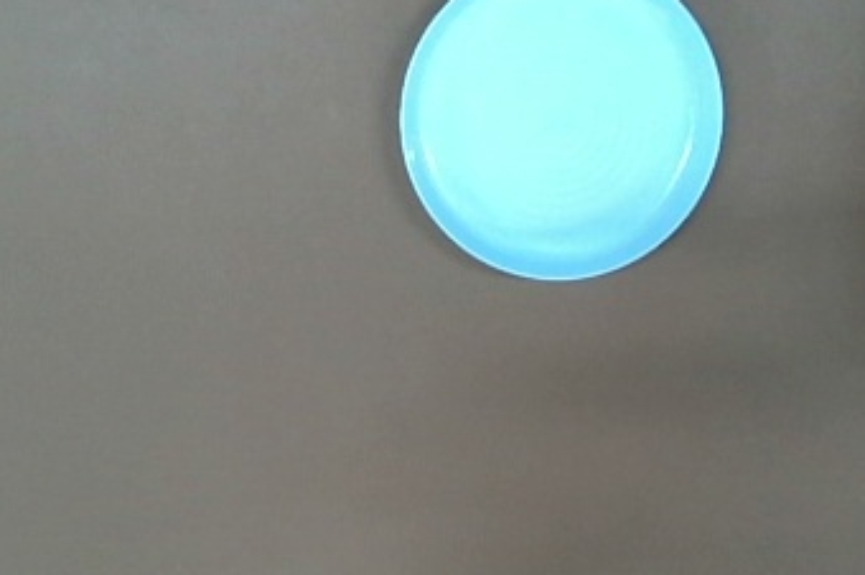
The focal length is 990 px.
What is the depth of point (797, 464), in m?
0.635
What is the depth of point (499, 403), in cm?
62.6
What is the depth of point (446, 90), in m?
0.579
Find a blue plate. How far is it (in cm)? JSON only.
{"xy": [560, 100], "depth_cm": 58.0}
